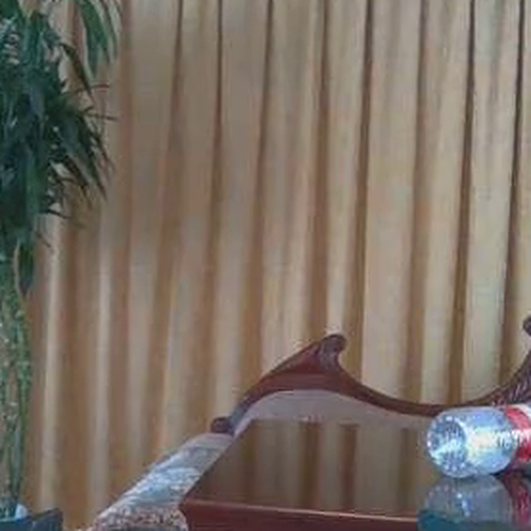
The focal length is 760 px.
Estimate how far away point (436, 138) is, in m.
2.596
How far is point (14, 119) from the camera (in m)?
2.082
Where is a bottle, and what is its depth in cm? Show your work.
Location: (499, 439)
Edge pixels: (501, 408), (507, 471)
Apparent size = √((507 − 501)² + (471 − 408)²) = 63 px
Real size ≈ 6.1 cm
Depth = focal length × real size ÷ apparent size = 760 × 6.1 ÷ 63 = 73.6 cm
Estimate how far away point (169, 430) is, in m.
2.811
